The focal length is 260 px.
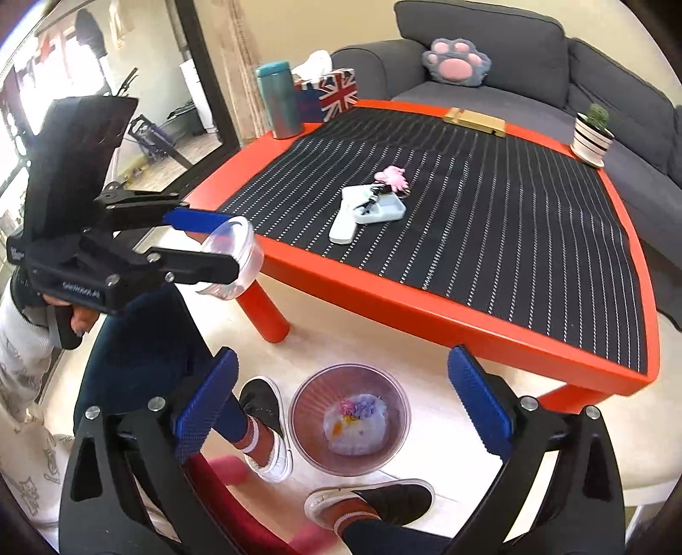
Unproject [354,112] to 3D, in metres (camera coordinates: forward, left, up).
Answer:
(0.502, -0.029, 0.362)

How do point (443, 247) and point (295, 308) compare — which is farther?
point (295, 308)

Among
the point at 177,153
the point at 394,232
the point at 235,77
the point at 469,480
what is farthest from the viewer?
the point at 177,153

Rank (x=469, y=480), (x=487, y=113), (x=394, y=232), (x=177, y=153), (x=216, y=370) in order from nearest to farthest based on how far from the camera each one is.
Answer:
1. (x=216, y=370)
2. (x=394, y=232)
3. (x=469, y=480)
4. (x=487, y=113)
5. (x=177, y=153)

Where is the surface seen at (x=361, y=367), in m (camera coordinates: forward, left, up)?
(0.454, -0.037, -0.163)

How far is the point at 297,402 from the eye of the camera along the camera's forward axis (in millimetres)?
427

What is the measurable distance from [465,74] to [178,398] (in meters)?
1.169

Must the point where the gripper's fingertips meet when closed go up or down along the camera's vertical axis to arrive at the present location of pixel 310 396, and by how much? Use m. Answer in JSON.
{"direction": "down", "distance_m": 0.196}

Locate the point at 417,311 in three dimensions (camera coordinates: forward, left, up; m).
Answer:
(0.206, -0.063, -0.028)

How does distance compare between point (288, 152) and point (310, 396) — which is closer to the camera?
point (288, 152)

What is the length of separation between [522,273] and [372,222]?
16.1 centimetres

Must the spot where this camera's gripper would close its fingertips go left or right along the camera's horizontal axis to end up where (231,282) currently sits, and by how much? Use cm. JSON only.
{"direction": "left", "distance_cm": 6.4}

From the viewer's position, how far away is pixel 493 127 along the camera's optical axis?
0.378 metres

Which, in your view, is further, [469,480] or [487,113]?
[487,113]

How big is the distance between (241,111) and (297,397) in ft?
5.130

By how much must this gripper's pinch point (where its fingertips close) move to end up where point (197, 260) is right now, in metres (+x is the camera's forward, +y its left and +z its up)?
(-0.007, 0.076, 0.045)

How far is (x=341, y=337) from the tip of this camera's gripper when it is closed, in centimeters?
59.8

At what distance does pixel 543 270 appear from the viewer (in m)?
0.205

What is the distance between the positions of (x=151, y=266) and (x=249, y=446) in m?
0.471

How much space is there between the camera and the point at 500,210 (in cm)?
26.0

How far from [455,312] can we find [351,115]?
485mm

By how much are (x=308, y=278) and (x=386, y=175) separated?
163mm

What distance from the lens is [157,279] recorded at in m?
0.107

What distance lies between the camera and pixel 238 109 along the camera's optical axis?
4.137 feet

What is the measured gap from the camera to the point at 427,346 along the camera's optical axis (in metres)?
0.655

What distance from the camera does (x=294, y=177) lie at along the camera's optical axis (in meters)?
0.355

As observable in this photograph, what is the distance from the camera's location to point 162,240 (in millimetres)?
1139
